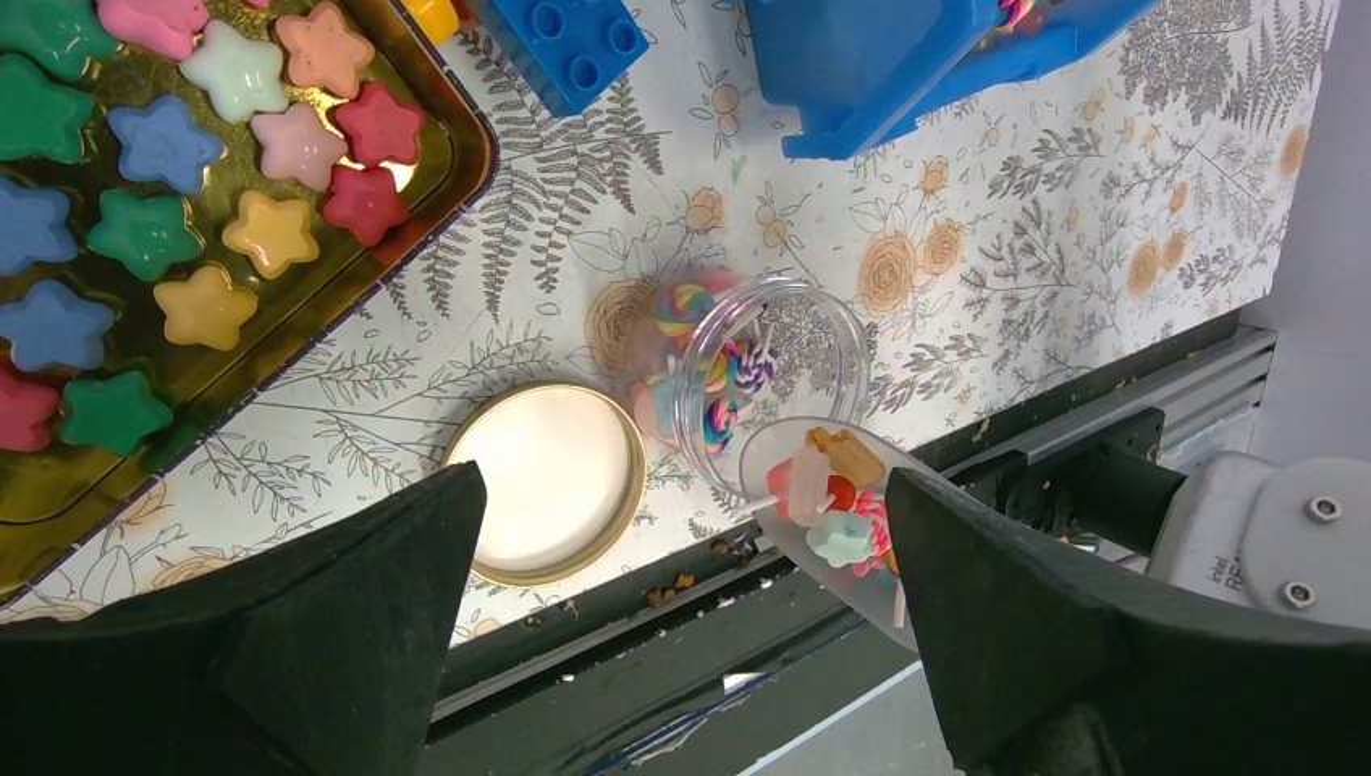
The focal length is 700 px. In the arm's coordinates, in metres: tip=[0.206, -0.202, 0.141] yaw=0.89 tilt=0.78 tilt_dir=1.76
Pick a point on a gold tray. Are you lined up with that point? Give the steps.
Gold tray: at (68, 484)
Going straight down, the gripper lands at: (489, 355)
Offset right in the picture ≈ -0.123 m
Offset up in the picture ≈ -0.018 m
Picture right, in the arm's axes = (cos(yaw), sin(yaw)) = (cos(0.89), sin(0.89)) = (0.629, 0.777)
Picture up, in the arm's axes = (-sin(yaw), cos(yaw)) = (-0.777, 0.629)
Move = offset right × picture right + offset up × picture up = -0.123 × (0.629, 0.777) + (-0.018) × (-0.777, 0.629) = (-0.063, -0.107) m
Target = tip + move = (0.206, -0.202) + (-0.063, -0.107) = (0.143, -0.309) m
Distance to move = √((-0.063)² + (-0.107)²) = 0.124 m
Lined up (within 0.02 m)? 0.124 ≥ 0.02, so no
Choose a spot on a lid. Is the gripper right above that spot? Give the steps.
Lid: at (550, 437)
Going straight down, the gripper lands at: (489, 355)
Offset right in the picture ≈ 0.021 m
Offset up in the picture ≈ -0.036 m
Picture right, in the arm's axes = (cos(yaw), sin(yaw)) = (cos(0.89), sin(0.89)) = (0.629, 0.777)
Picture up, in the arm's axes = (-sin(yaw), cos(yaw)) = (-0.777, 0.629)
Move = offset right × picture right + offset up × picture up = 0.021 × (0.629, 0.777) + (-0.036) × (-0.777, 0.629) = (0.041, -0.006) m
Target = tip + move = (0.206, -0.202) + (0.041, -0.006) = (0.247, -0.208) m
Distance to move = √(0.041² + (-0.006)²) = 0.041 m
Lined up (within 0.02 m)? 0.041 ≥ 0.02, so no
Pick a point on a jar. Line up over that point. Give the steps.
Jar: at (749, 354)
Going straight down, the gripper lands at: (489, 355)
Offset right in the picture ≈ 0.102 m
Offset up in the picture ≈ -0.009 m
Picture right, in the arm's axes = (cos(yaw), sin(yaw)) = (cos(0.89), sin(0.89)) = (0.629, 0.777)
Picture up, in the arm's axes = (-sin(yaw), cos(yaw)) = (-0.777, 0.629)
Move = offset right × picture right + offset up × picture up = 0.102 × (0.629, 0.777) + (-0.009) × (-0.777, 0.629) = (0.071, 0.074) m
Target = tip + move = (0.206, -0.202) + (0.071, 0.074) = (0.277, -0.128) m
Distance to move = √(0.071² + 0.074²) = 0.103 m
Lined up before moving (within 0.02 m)? 0.103 ≥ 0.02, so no
